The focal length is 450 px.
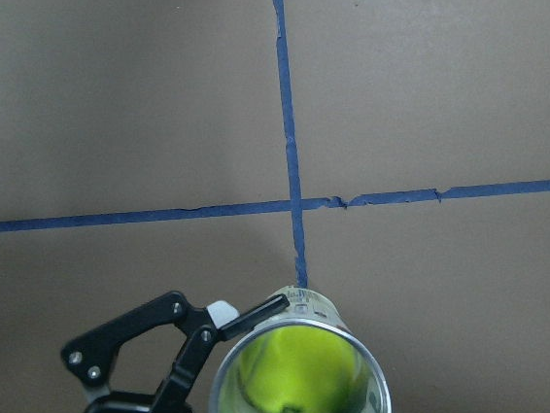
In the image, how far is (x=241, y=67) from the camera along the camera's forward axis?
0.429m

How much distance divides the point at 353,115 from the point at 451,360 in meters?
0.233

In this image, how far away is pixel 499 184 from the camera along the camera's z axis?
40.4 cm

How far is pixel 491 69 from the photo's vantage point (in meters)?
0.415

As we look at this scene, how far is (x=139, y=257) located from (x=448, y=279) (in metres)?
0.279

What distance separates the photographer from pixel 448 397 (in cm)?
38.6

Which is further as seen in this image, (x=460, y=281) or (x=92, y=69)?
(x=92, y=69)

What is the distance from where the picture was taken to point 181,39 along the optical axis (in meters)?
0.435

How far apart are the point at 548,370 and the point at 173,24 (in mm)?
461

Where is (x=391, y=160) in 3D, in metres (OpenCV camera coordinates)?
(0.105, -0.042, 0.411)

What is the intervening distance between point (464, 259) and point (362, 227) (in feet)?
0.300

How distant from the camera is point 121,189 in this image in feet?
1.386

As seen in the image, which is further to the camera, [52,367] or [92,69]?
[92,69]

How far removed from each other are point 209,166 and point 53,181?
0.152 meters

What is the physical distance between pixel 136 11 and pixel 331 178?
0.833ft

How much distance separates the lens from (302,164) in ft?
1.362

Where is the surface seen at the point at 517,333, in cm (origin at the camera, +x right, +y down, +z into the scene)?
(20.8, 10.9, 38.9)

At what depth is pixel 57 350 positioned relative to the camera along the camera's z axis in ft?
1.342

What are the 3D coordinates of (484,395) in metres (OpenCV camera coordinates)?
(0.178, 0.160, 0.385)

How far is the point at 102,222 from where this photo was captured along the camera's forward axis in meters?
0.422

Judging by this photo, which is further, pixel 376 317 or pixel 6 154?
pixel 6 154
